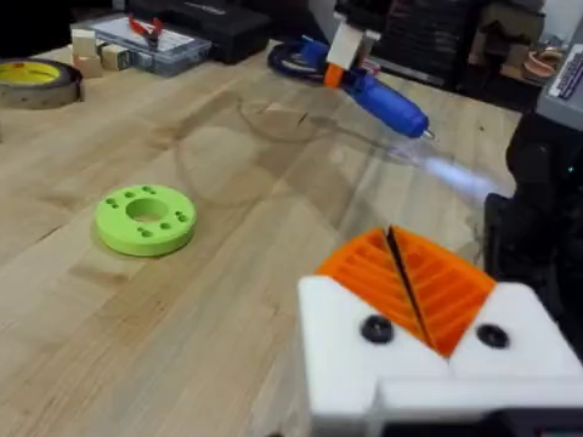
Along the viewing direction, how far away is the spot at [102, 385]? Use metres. 0.284
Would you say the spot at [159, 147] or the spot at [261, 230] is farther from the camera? spot at [159, 147]
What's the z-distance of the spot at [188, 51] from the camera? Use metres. 0.721
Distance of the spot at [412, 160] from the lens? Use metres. 0.631
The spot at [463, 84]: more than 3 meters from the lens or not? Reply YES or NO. NO
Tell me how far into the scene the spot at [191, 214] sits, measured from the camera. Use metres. 0.411
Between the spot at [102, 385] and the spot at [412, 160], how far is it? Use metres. 0.493
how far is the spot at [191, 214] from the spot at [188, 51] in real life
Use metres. 0.417
